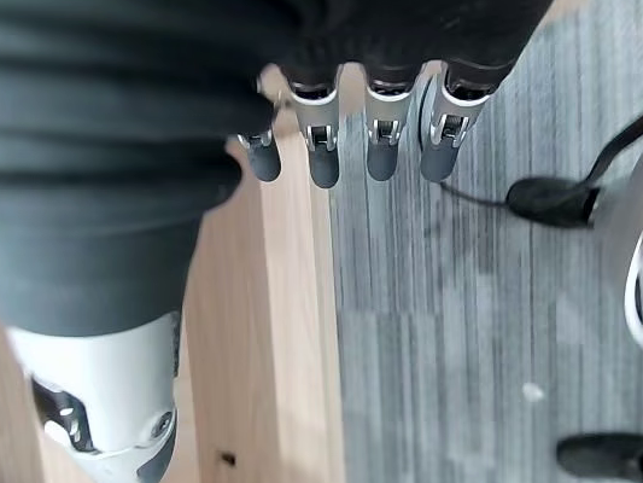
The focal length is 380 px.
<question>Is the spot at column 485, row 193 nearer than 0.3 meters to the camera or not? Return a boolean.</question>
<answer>False</answer>
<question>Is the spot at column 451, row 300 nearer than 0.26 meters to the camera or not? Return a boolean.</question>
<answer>False</answer>
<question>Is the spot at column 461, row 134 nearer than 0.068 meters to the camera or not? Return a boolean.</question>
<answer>False</answer>
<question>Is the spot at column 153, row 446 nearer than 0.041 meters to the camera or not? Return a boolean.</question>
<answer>False</answer>
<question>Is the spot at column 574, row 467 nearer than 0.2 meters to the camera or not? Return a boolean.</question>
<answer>False</answer>
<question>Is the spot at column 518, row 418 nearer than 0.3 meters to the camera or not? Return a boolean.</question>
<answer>False</answer>
